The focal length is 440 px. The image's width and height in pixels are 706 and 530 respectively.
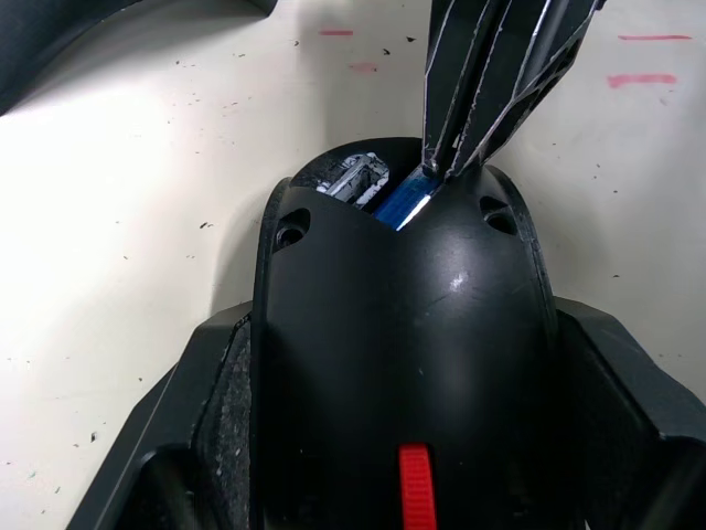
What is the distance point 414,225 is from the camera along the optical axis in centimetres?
8.6

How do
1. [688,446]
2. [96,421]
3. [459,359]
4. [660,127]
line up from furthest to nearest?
[660,127], [96,421], [459,359], [688,446]

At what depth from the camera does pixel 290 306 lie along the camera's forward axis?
81 mm

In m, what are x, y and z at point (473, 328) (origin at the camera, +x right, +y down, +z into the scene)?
(0.022, 0.011, 0.077)

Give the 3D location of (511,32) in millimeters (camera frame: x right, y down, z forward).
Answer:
(31, -45, 82)

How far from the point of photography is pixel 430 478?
65 millimetres

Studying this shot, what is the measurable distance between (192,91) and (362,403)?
0.387ft

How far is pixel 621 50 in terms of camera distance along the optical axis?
143mm

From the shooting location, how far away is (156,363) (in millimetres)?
101

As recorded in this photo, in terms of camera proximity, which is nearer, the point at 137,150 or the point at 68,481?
the point at 68,481

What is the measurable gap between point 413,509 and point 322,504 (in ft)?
0.049

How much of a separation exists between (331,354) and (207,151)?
83mm

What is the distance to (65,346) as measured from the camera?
10.3 cm

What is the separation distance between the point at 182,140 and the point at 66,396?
0.077 metres

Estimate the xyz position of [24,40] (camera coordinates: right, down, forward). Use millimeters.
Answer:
(-104, -72, 135)

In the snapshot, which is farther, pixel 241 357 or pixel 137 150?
pixel 137 150

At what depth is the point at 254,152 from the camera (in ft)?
0.419

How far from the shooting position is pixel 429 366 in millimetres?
74

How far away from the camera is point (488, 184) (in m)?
0.090

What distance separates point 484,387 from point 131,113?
0.434 ft

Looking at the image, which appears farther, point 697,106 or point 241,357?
point 697,106

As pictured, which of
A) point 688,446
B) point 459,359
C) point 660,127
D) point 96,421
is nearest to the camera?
point 688,446

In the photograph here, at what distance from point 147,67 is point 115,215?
0.194 ft
